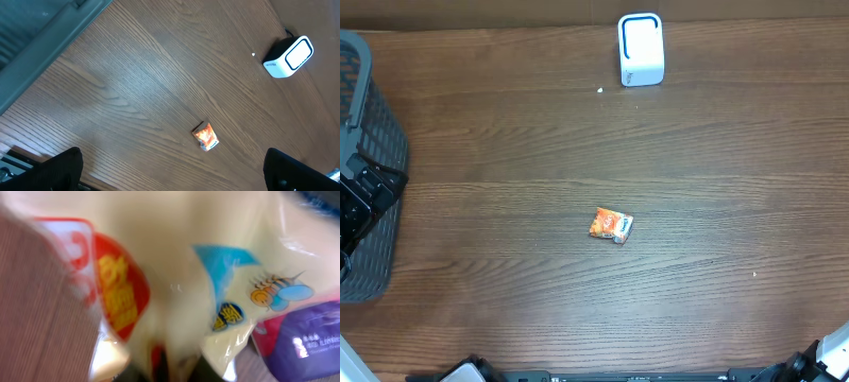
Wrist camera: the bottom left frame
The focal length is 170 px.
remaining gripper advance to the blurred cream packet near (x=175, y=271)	11.9 cm
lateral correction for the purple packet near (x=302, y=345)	Right: 10.3 cm
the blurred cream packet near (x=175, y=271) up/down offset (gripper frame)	Up: 0.3 cm
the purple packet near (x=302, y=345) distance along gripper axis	2.8 cm
